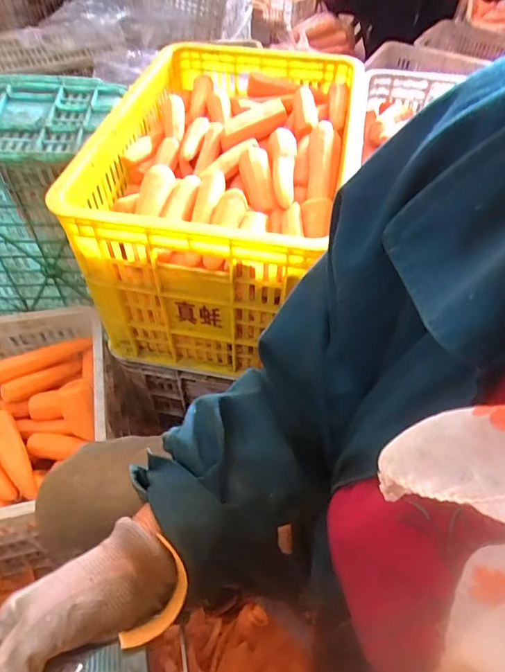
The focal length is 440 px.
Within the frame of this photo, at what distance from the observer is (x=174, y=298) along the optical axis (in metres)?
0.593

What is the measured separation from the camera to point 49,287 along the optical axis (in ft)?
3.216

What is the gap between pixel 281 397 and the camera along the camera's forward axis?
0.326m

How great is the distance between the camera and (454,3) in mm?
1710

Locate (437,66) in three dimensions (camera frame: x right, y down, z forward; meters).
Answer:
(0.683, -0.998, 1.635)

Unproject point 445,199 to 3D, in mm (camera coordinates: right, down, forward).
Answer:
(79, -56, 182)

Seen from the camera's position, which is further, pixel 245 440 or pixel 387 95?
pixel 387 95

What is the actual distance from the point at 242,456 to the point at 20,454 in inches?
22.89

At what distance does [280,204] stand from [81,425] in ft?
1.560

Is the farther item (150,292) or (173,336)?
(173,336)

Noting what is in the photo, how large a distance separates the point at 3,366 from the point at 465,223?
32.35 inches

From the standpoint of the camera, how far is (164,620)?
27.6 cm

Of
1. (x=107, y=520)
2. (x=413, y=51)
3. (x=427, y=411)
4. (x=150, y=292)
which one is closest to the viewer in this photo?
(x=427, y=411)

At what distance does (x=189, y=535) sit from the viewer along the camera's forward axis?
300 mm

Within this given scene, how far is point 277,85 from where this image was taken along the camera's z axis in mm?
817

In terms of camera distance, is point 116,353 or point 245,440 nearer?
point 245,440

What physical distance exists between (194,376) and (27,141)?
0.522m

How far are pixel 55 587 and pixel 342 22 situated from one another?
197.1 centimetres

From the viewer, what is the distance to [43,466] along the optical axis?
2.528 ft

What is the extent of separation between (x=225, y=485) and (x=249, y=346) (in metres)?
0.360

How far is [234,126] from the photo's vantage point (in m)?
0.695

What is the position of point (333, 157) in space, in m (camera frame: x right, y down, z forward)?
(0.119, -0.264, 0.654)

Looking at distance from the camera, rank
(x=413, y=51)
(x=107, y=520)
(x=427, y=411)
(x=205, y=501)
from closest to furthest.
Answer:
(x=427, y=411), (x=205, y=501), (x=107, y=520), (x=413, y=51)
